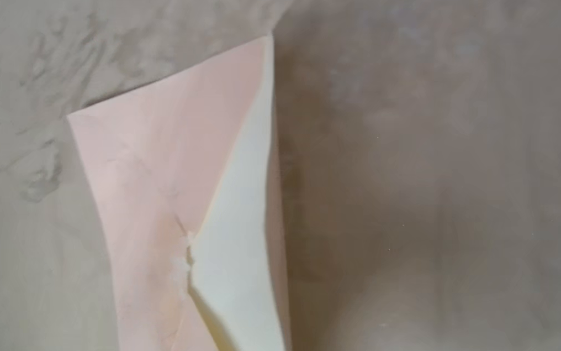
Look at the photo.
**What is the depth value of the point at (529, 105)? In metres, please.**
About 0.109 metres from the camera.

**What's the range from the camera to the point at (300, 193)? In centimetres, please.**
Around 14.3 centimetres.

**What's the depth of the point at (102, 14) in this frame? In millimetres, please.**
Somewhere near 191 millimetres.

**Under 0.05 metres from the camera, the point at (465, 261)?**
nope

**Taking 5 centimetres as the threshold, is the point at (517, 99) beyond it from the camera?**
yep

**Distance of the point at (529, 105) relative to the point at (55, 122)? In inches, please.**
Close to 8.7 inches.

